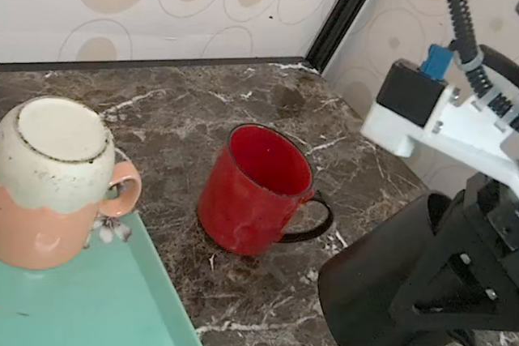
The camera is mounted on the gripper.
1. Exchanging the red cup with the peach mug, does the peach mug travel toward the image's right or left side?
right
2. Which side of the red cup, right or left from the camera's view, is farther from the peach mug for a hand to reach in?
right
